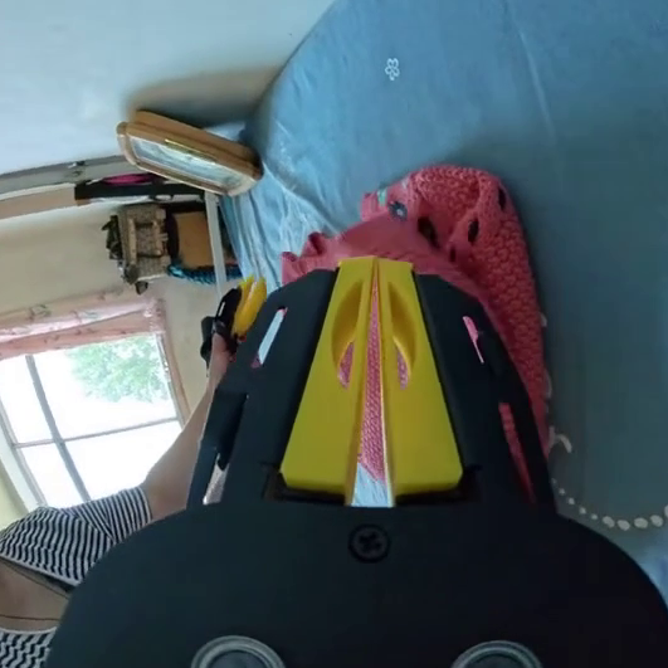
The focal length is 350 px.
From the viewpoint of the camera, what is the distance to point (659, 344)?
17.0cm

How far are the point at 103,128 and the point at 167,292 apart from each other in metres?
2.88

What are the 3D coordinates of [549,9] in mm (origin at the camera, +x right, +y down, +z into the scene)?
(148, -221, 144)

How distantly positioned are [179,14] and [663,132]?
61.5 centimetres

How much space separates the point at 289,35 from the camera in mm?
471

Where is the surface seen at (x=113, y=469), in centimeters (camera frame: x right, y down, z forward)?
(-274.6, 177.3, 386.0)

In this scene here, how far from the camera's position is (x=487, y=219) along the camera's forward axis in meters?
0.23

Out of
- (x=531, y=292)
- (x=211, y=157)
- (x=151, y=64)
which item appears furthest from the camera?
(x=211, y=157)

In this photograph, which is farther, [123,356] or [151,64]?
[123,356]

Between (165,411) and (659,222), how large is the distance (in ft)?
14.68

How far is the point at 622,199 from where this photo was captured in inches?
6.50

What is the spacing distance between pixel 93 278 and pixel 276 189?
3.15 metres

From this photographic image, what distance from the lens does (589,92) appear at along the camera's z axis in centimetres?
15.3

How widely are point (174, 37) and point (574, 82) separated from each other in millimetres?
606

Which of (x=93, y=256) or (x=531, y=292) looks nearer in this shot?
(x=531, y=292)

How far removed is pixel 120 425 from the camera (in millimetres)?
3745

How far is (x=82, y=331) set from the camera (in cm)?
313.8

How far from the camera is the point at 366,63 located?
34.6cm

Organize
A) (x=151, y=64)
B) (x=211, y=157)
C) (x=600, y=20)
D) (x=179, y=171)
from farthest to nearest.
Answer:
(x=179, y=171), (x=211, y=157), (x=151, y=64), (x=600, y=20)

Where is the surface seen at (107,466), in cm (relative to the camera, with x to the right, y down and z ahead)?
(-280.6, 172.0, 381.6)

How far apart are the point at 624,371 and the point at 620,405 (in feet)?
0.09

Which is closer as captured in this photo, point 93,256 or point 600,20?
point 600,20

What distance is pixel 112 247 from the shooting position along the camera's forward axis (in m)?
2.41
